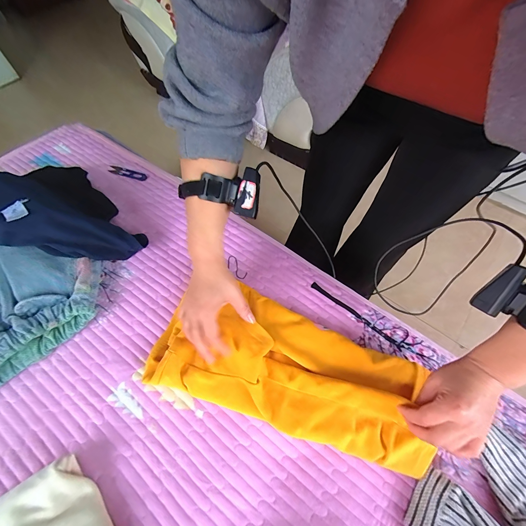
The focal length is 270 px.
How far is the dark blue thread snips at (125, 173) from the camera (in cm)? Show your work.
Edge pixels: (110, 168), (147, 178)
True size ≈ 9.5 cm
Size in pixels = √((147 - 110)² + (178 - 168)²) = 38 px
Distance from the camera = focal length · true size / size in pixels = 270 · 9.5 / 38 = 67.5 cm
